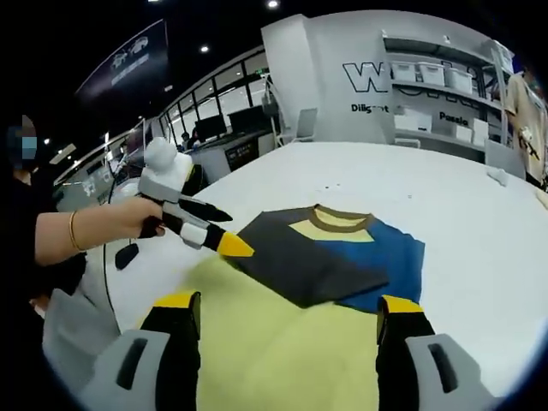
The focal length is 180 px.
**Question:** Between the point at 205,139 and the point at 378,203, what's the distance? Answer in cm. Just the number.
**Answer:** 288.0

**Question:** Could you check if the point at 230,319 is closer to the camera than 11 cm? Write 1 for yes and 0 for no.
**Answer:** 0

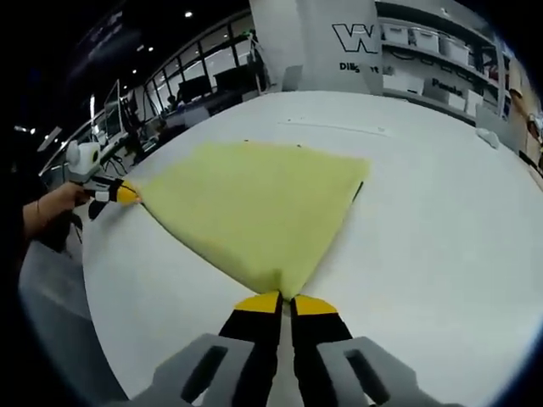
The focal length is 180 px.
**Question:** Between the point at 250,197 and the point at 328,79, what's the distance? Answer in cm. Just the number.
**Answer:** 256.7

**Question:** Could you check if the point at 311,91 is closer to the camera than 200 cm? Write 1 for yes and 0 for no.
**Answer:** 1

